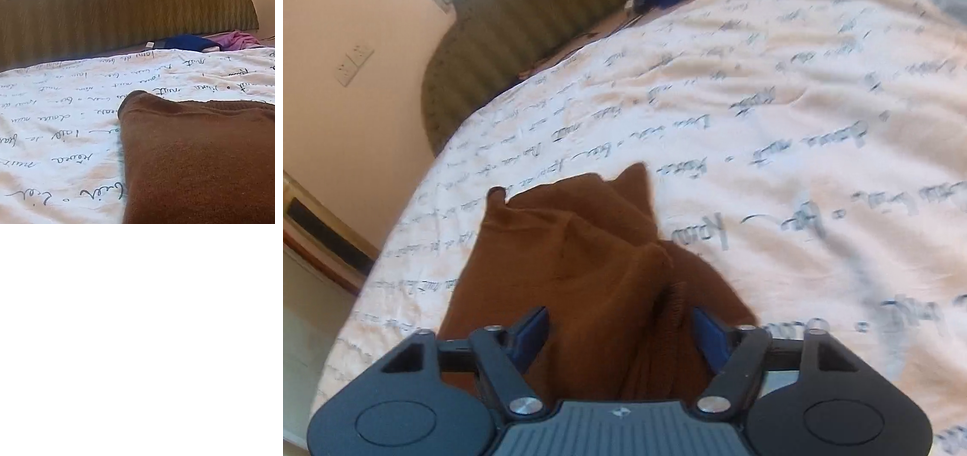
<question>Next: the bedsheet at column 1, row 167 or the headboard at column 95, row 10, which is closer to the camera? Answer in JSON.</question>
<answer>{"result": "bedsheet"}</answer>
<question>How far away does the brown cloth at column 254, row 192 sit from the point where this was shot? [metres] Answer in JSON.</question>
<answer>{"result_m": 0.158}</answer>
<question>whats closer to the camera the spot at pixel column 235, row 91 or the spot at pixel column 78, row 183
Answer in JSON.</question>
<answer>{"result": "spot at pixel column 78, row 183"}</answer>
<question>Which one's nearer, the spot at pixel column 259, row 93 or the spot at pixel column 150, row 199? Answer in JSON.</question>
<answer>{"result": "spot at pixel column 150, row 199"}</answer>
<question>what depth is the spot at pixel column 90, row 150 at
[metres] Answer in JSON.</question>
<answer>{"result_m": 0.317}</answer>
<question>What's the camera depth reading for the spot at pixel column 129, row 19? [metres] Answer in JSON.</question>
<answer>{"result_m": 1.423}</answer>
